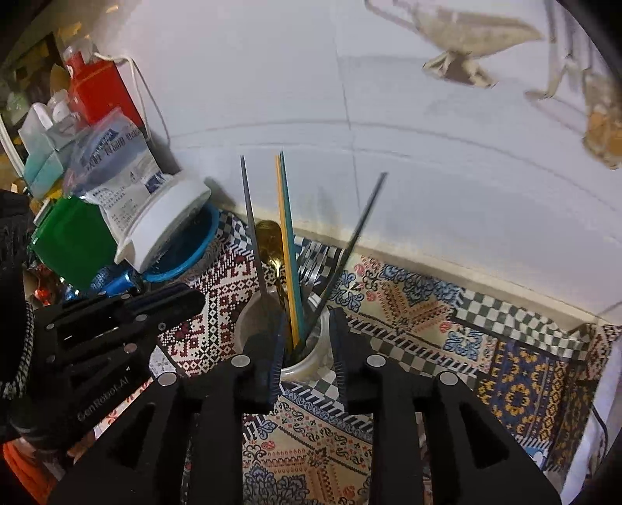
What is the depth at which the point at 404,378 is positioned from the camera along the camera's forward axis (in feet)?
0.221

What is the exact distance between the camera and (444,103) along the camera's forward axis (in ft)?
0.439

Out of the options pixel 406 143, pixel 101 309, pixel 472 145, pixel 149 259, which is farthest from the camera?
pixel 149 259

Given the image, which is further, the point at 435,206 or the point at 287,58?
the point at 435,206

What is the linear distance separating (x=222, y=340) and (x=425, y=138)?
13.46 inches

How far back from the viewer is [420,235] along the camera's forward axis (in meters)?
0.258

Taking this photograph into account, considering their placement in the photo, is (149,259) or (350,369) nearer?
(350,369)

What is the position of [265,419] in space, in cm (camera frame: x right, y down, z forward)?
(-4.6, 19.3, 23.3)

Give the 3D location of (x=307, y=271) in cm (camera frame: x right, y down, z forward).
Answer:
(0.4, 2.1, 35.0)

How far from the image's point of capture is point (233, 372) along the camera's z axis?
0.238 feet

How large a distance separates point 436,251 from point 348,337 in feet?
0.729

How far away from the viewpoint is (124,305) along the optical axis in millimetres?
117

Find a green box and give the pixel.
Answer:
[73,241]

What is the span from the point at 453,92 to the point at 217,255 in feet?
1.367

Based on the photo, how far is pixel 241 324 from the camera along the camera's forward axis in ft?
0.717

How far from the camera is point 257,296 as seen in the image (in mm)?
235

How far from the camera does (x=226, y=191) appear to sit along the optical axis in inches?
16.06

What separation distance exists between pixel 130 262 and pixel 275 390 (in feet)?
1.086
